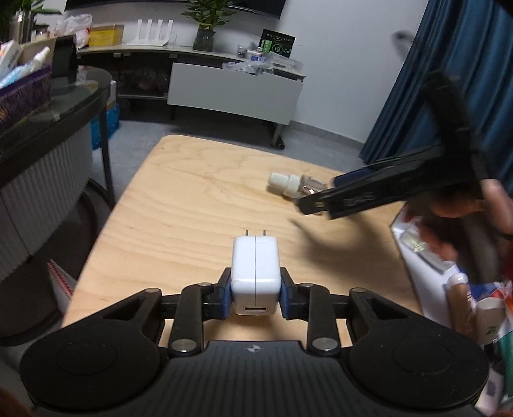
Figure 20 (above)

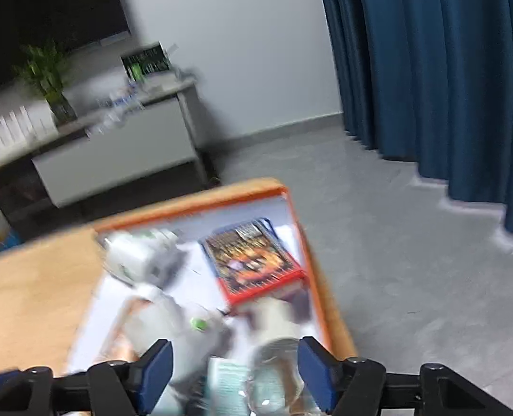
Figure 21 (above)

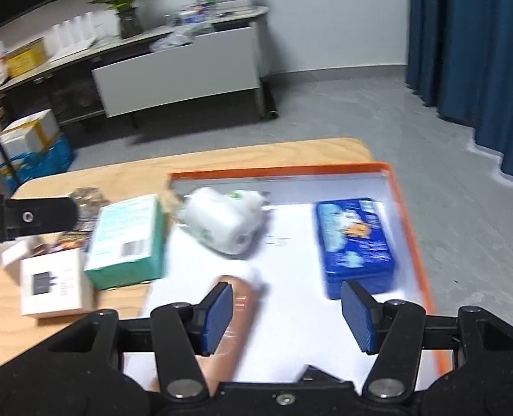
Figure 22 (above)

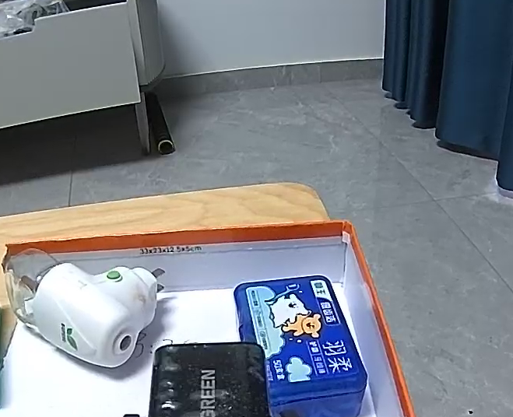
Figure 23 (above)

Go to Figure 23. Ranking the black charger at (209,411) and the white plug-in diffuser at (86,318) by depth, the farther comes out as the white plug-in diffuser.
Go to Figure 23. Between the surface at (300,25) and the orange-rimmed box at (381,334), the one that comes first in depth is the orange-rimmed box at (381,334).
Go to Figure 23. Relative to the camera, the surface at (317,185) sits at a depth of 1.292 m.
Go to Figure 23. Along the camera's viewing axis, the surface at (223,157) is 1.417 m out.
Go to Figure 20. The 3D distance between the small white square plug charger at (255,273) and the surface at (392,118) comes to 1.650 m.
